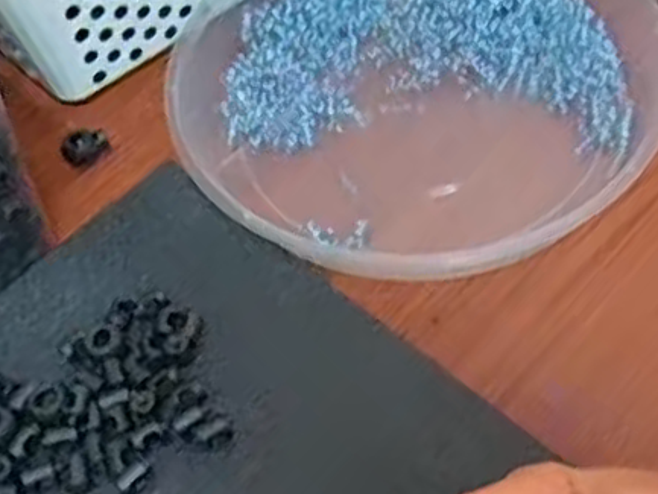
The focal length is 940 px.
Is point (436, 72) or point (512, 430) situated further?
point (436, 72)

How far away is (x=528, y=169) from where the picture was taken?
1.448 feet

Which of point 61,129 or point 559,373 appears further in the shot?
point 61,129

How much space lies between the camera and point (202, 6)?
1.669ft

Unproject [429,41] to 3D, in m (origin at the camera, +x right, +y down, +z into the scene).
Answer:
(0.052, -0.106, 0.489)

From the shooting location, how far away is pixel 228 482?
0.357 meters

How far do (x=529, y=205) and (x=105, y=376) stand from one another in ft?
0.656

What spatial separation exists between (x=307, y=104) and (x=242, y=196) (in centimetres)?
6.3

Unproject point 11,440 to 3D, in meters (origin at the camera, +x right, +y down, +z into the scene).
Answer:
(-0.123, 0.075, 0.375)

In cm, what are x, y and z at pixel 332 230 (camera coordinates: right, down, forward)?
(0.2, -0.8, 42.9)

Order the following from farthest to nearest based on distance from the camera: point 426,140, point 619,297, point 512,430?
point 426,140, point 619,297, point 512,430

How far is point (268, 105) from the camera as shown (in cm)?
47.7

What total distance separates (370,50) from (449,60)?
0.140 feet

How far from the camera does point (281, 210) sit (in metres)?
0.446

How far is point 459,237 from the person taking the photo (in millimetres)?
427

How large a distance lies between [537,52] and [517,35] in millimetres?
14

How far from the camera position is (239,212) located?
16.06 inches

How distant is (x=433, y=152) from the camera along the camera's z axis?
1.486ft

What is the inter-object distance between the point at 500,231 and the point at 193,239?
0.452ft

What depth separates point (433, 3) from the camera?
1.633 feet

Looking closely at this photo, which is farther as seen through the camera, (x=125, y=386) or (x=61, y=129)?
(x=61, y=129)

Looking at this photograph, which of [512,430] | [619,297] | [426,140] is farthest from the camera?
[426,140]

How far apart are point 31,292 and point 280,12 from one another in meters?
0.196
